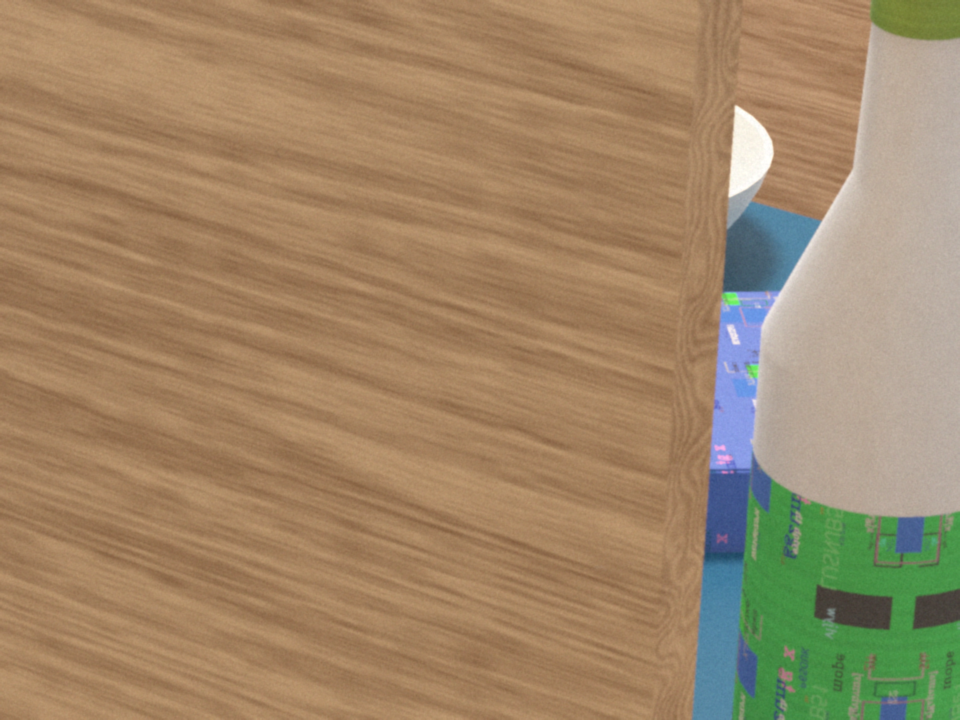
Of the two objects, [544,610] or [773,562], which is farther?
[773,562]

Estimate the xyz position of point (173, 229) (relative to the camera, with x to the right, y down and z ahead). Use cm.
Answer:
(-6.9, -2.9, 100.2)

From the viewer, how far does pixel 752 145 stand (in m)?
1.738

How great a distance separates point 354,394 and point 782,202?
3.951 feet

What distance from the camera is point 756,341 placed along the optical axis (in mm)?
1601

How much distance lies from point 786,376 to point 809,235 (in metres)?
0.526

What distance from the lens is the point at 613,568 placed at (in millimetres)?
972

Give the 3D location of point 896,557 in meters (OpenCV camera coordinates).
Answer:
(0.117, 0.055, 1.245)

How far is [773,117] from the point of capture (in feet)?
7.102

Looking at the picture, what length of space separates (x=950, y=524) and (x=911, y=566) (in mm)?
16

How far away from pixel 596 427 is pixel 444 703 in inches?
3.50

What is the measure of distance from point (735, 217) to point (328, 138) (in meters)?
0.744

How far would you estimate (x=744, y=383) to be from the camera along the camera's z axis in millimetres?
1571

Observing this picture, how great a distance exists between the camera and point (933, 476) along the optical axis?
123.5cm

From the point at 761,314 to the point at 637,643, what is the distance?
65.4 cm

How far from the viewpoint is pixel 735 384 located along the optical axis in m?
1.570

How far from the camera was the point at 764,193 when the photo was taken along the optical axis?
2.184 metres

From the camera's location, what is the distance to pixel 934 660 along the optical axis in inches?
49.74

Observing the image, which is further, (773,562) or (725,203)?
(773,562)

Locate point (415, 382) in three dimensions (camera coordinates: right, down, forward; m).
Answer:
(-0.014, 0.005, 0.982)

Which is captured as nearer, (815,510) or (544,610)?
(544,610)
